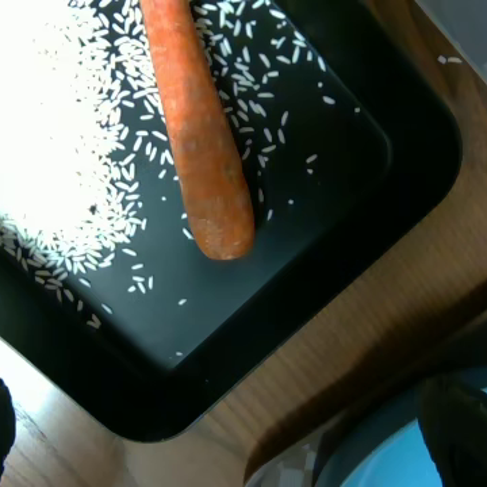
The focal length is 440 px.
Taken left-right from the claw, the carrot stick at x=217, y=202 is located 0.2 centimetres to the right.
The remaining forward travel before the fingers are even with the black tray at x=148, y=387 is 9.5 centimetres.
The remaining forward travel before the fingers are even with the carrot stick is 10.0 centimetres.
The side of the gripper that the black tray at x=148, y=387 is on is the left.
